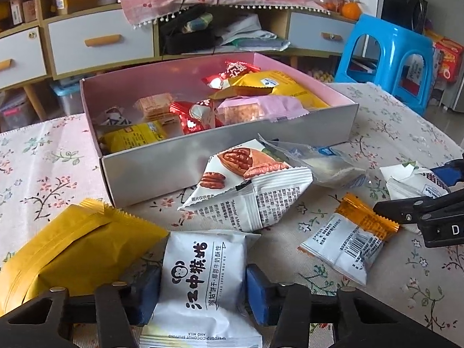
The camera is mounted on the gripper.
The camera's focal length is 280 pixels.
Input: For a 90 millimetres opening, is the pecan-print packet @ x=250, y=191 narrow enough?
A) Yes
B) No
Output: A) Yes
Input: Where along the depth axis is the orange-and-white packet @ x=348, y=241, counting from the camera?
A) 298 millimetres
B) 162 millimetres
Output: B) 162 millimetres
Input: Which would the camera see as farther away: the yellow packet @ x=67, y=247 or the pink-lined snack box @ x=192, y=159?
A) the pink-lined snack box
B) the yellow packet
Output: A) the pink-lined snack box
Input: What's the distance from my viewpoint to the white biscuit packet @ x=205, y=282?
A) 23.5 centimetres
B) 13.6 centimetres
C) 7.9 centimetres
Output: B) 13.6 centimetres
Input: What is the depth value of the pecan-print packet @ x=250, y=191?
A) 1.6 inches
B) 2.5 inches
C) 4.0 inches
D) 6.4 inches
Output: D) 6.4 inches
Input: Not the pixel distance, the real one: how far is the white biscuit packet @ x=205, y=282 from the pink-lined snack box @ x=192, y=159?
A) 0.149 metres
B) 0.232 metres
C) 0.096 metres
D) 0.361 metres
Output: C) 0.096 metres
